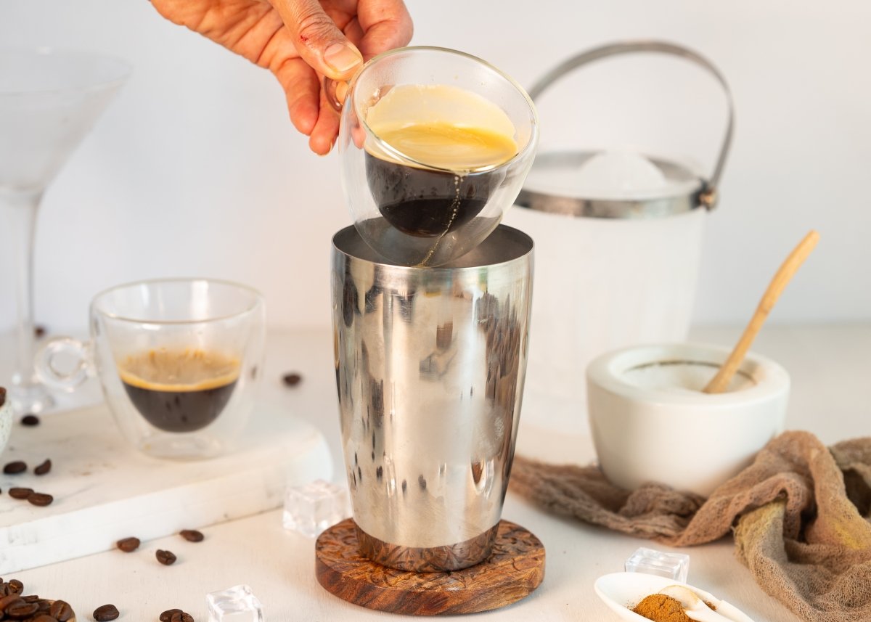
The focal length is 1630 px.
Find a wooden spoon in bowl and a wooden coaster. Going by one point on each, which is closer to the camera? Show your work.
Wooden spoon in bowl: pixel (761, 312), depth ~ 82.0 cm
Wooden coaster: pixel (431, 586), depth ~ 70.0 cm
Depths: 70.0 < 82.0
Answer: wooden coaster
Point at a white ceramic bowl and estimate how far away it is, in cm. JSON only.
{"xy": [681, 414], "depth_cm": 77.1}
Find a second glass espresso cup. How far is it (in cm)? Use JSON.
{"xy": [170, 362], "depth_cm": 80.1}
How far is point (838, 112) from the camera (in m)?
1.071
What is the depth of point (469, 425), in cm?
69.2
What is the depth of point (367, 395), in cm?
69.4
